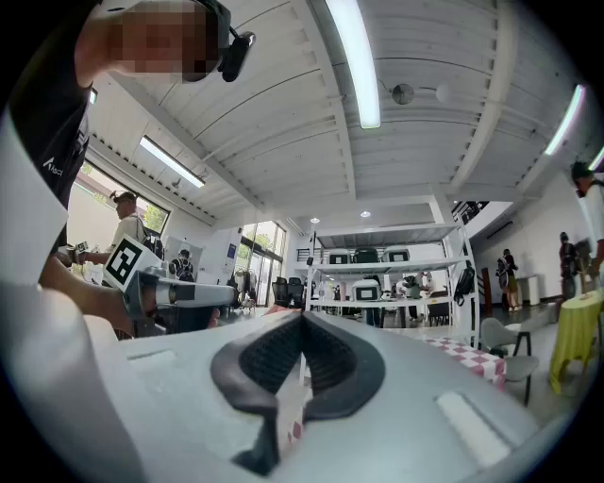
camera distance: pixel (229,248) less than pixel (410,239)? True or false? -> false
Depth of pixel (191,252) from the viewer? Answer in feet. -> approx. 9.7 feet
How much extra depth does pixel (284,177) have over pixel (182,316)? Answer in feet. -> approx. 7.3 feet
